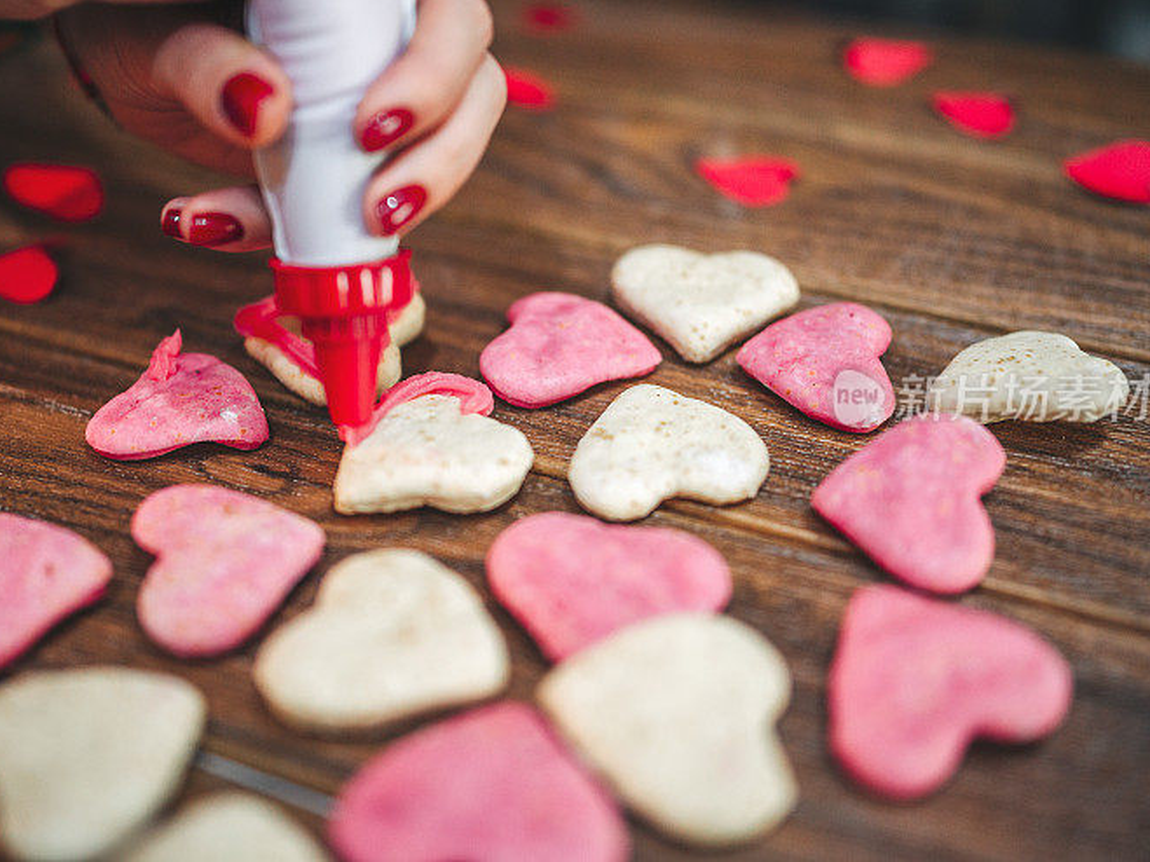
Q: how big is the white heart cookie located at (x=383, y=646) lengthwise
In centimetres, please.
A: 4.2
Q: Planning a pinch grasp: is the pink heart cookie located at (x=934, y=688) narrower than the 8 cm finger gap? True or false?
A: true
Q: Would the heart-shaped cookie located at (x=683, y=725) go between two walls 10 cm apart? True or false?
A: true
